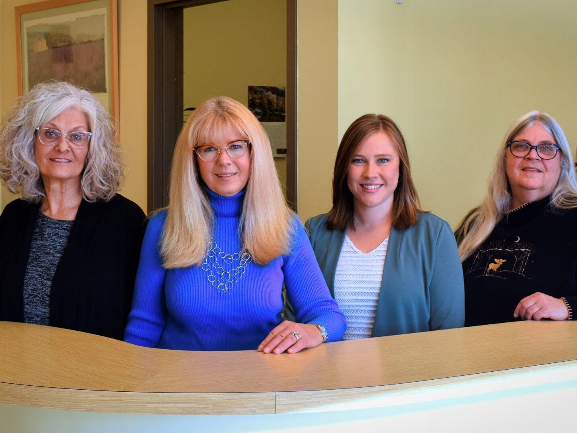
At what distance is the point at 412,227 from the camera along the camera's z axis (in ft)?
7.88

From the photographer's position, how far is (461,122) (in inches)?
180

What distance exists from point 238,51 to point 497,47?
300cm

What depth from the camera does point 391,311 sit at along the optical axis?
2263 mm

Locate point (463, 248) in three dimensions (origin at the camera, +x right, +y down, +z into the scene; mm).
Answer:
(785, 143, 2820)

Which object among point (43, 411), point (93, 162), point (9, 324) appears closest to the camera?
point (43, 411)

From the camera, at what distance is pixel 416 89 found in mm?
4575

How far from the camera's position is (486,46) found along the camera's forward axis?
14.8 ft

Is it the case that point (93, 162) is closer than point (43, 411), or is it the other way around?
point (43, 411)

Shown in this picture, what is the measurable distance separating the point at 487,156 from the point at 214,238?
2.98m

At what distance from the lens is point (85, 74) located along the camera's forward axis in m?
5.17

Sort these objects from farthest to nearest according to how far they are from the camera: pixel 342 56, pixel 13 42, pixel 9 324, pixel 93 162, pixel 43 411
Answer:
pixel 13 42
pixel 342 56
pixel 93 162
pixel 9 324
pixel 43 411

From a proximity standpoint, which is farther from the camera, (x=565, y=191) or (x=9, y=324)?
(x=565, y=191)

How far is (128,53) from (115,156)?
261cm

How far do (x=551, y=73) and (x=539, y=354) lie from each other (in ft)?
11.2

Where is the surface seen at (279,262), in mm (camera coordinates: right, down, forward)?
(-30, 152, 2096)

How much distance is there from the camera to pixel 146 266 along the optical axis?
85.0 inches

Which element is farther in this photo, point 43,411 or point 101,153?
point 101,153

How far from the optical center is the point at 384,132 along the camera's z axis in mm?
2431

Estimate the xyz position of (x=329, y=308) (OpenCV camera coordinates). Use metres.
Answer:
(0.13, 0.30, 2.06)

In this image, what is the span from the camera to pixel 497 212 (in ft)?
9.34

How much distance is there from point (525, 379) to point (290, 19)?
10.2 ft

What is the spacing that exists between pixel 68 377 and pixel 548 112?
4037 millimetres
